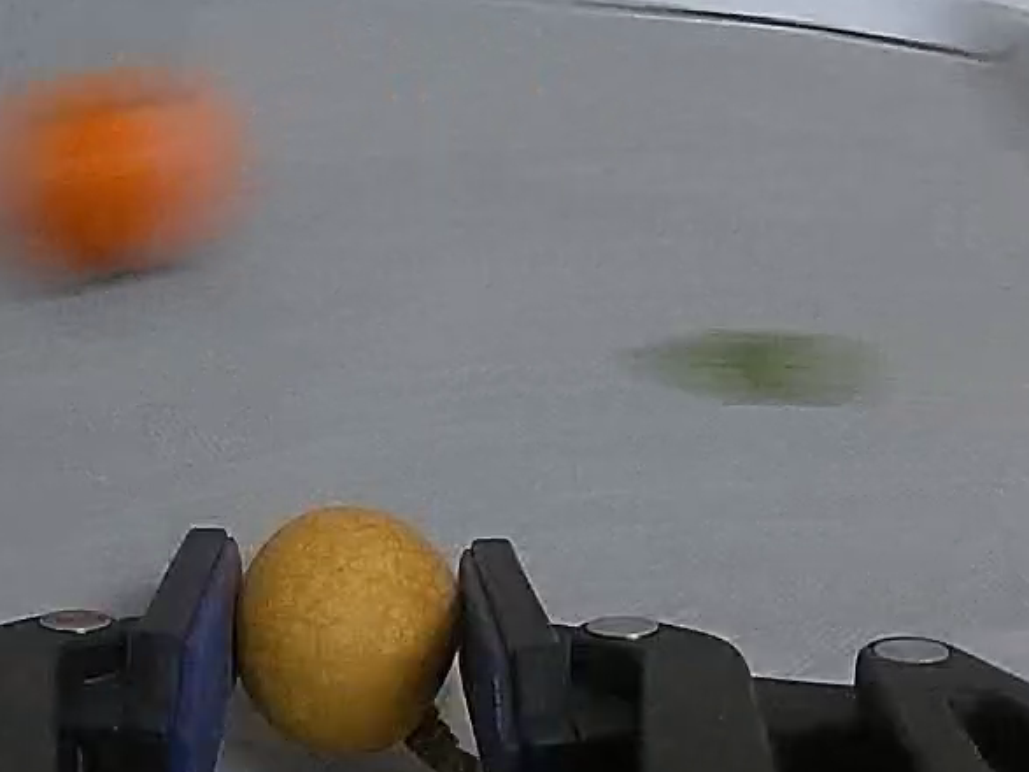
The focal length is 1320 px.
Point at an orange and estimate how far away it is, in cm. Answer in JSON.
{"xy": [114, 174], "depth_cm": 22.4}
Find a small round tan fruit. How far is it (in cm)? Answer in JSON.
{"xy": [346, 629], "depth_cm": 12.4}
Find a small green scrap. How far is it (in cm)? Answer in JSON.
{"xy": [756, 360], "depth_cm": 23.3}
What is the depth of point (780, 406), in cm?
22.3
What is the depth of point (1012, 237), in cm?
26.9
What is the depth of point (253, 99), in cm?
28.2
